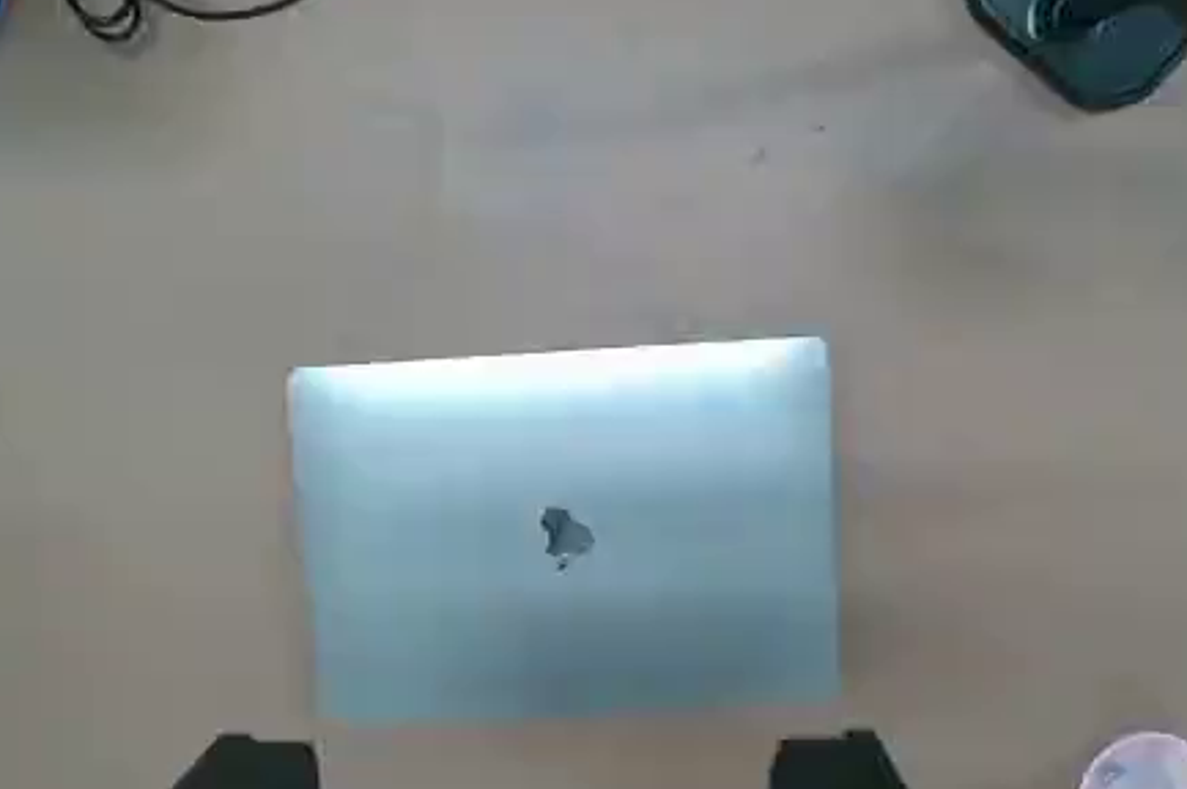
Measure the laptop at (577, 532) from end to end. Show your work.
Physical size ≈ 30.6 cm
Edge pixels: (303, 550), (833, 517)
Apparent size = √((833 - 303)² + (550 - 517)²) = 531 px
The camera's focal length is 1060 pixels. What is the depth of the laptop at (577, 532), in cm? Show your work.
Depth = focal length · physical size / apparent size = 1060 · 30.6 / 531 = 61.1 cm
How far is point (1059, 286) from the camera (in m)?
0.597
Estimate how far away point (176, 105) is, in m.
0.585
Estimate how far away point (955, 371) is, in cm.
60.4
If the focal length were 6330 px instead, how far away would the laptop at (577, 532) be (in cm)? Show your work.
Depth = focal length · physical size / apparent size = 6330 · 30.6 / 531 = 364.8 cm
